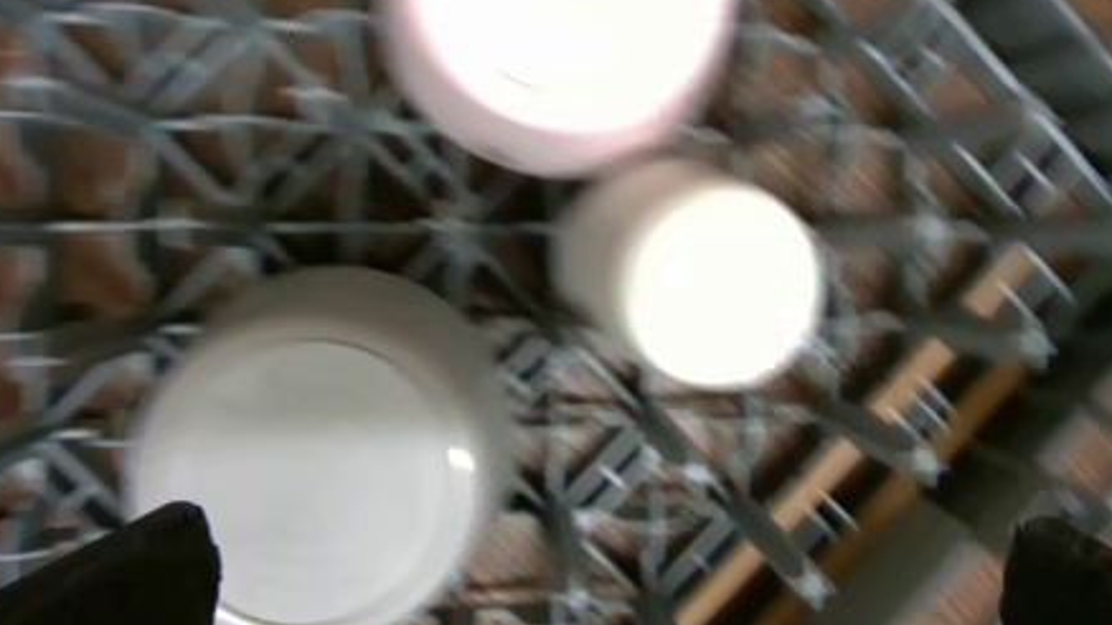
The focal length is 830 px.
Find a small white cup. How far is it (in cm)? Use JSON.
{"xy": [326, 417], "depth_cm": 22.8}
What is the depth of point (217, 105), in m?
0.301
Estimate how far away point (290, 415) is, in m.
0.227
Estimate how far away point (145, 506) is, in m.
0.223
